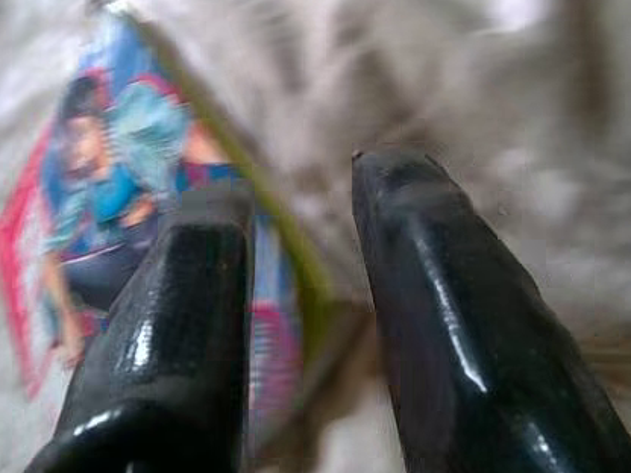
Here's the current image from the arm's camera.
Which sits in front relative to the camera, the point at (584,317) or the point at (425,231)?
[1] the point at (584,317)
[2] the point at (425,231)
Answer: [2]
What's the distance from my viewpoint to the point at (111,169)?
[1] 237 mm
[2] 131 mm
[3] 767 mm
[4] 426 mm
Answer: [1]
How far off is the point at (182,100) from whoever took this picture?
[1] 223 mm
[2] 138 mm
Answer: [1]
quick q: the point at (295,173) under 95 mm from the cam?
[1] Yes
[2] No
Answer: [2]
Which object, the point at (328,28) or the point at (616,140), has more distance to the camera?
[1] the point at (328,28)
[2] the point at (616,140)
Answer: [1]
